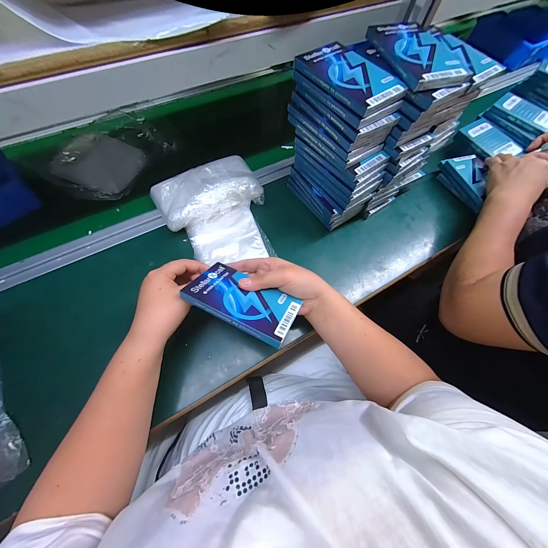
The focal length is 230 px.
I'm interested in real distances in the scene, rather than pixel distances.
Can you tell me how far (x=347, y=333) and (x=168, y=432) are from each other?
37.4cm

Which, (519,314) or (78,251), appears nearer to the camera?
(519,314)

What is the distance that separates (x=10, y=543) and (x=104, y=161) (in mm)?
502

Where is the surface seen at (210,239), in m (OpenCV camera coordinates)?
(-0.110, -0.060, 0.399)

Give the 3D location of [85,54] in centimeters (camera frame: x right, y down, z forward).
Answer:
(-19.3, -22.5, 23.6)

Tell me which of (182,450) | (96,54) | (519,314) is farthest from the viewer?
(182,450)

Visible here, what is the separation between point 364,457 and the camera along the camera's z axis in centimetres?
17.1

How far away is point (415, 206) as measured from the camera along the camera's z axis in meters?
0.464

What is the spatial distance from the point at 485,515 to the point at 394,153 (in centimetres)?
37.9

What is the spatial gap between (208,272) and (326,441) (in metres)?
0.224

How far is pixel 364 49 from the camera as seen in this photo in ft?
1.032

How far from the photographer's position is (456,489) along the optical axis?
0.137 metres

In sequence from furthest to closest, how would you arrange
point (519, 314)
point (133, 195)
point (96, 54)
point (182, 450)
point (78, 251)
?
point (133, 195) > point (78, 251) > point (182, 450) > point (519, 314) > point (96, 54)

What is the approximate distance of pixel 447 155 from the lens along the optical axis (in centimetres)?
52.6

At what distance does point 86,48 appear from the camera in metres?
0.235

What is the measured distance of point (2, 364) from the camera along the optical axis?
1.028 feet

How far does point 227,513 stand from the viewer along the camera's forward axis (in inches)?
6.81

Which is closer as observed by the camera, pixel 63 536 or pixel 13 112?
pixel 63 536

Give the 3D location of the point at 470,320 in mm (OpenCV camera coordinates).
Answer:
(275, 66, 322)

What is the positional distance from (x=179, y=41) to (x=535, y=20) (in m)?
1.148

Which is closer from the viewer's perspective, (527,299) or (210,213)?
(527,299)

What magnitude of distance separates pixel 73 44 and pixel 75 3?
9.6 cm

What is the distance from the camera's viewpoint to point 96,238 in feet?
1.347
